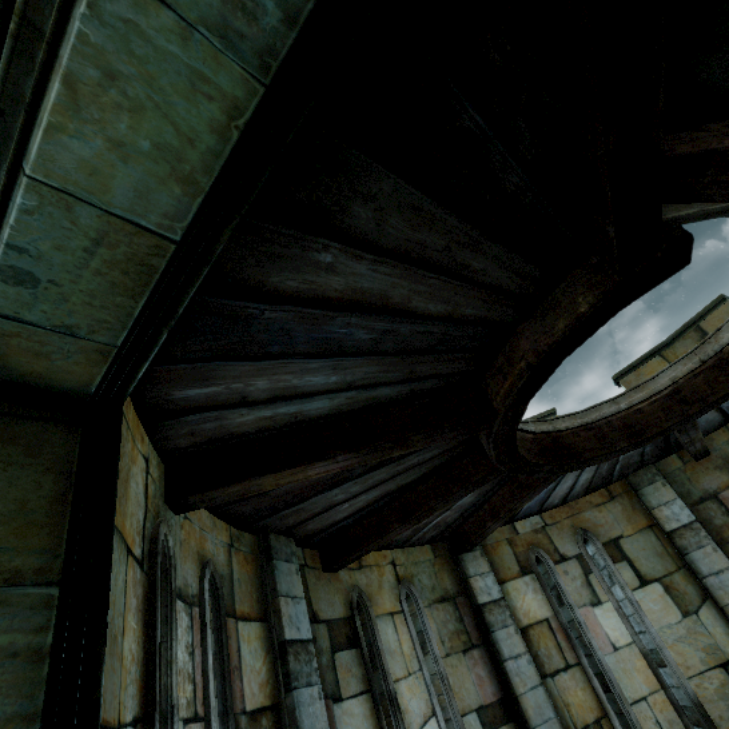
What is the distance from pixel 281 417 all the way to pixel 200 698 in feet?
5.95

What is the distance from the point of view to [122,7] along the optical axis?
919 millimetres

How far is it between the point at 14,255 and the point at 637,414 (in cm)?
595

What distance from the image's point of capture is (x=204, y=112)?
3.60ft

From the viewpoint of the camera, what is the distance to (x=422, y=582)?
6.15m

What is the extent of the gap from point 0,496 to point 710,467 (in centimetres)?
872

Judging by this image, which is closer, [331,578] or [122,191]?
[122,191]

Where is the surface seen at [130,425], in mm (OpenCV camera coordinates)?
(-1296, 340, 2434)

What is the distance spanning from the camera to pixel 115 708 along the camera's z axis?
5.40ft

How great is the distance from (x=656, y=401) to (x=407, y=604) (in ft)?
14.0

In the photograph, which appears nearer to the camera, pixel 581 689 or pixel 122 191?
pixel 122 191

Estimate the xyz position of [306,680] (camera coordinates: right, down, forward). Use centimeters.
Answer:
(-51, 284, 383)

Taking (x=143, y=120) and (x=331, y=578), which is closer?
(x=143, y=120)

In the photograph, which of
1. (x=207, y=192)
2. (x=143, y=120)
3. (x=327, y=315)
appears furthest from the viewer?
(x=327, y=315)

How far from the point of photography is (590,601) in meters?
6.47

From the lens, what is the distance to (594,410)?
17.7ft

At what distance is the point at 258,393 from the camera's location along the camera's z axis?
2.80 metres

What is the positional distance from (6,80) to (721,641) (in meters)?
8.89

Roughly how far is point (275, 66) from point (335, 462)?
2.59m

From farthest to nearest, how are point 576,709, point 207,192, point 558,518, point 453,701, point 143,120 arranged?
point 558,518
point 576,709
point 453,701
point 207,192
point 143,120

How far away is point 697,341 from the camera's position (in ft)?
23.8

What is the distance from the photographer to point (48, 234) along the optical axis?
1.21 m

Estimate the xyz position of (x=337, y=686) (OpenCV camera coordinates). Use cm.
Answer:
(-27, 329, 434)
